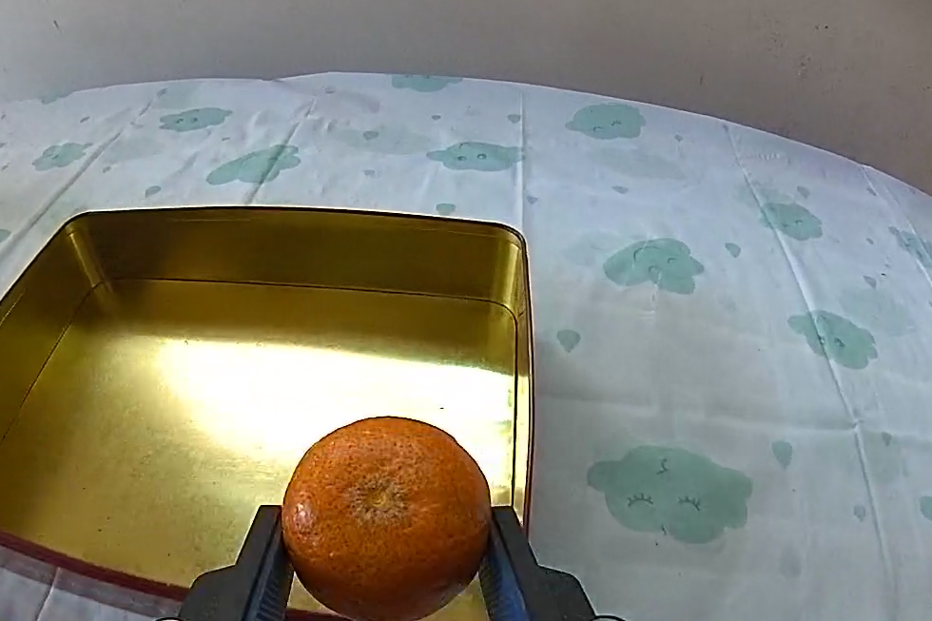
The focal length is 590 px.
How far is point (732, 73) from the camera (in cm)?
48.1
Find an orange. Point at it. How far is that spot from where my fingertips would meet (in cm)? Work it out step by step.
Where the fingertips would meet: pixel (389, 534), depth ≈ 12.9 cm
Orange: pixel (384, 506), depth ≈ 10.1 cm
Forward = object depth - fingertip depth = 10.1 - 12.9 = -2.8 cm
Right of the fingertips ≈ -0.1 cm
Down from the fingertips ≈ -1.3 cm
Distance = √(forward² + right² + down²) = √((-2.8)² + (-0.1)² + (-1.3)²) = 3.1 cm
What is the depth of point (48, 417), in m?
0.250
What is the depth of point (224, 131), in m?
0.425
